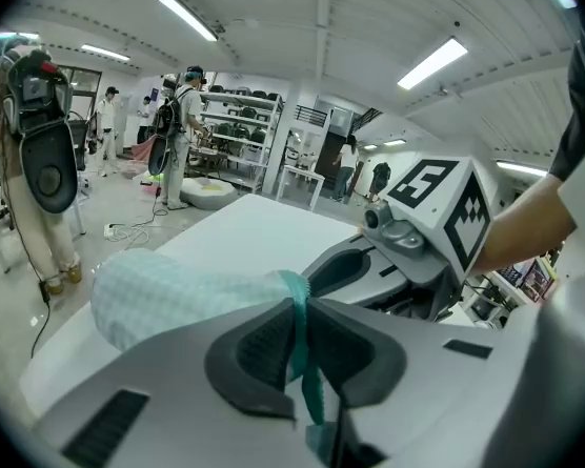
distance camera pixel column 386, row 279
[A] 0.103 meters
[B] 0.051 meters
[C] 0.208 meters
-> [A] 0.103 meters
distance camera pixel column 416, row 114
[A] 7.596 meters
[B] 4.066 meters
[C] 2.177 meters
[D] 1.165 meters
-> [C] 2.177 meters
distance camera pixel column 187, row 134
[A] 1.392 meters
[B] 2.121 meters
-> [A] 1.392 meters
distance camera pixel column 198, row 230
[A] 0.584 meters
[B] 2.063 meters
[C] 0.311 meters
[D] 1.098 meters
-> [C] 0.311 meters
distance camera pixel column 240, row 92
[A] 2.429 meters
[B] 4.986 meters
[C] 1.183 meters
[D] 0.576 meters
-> [A] 2.429 meters
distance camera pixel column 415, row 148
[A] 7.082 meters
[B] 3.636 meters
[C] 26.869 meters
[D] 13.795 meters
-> [B] 3.636 meters
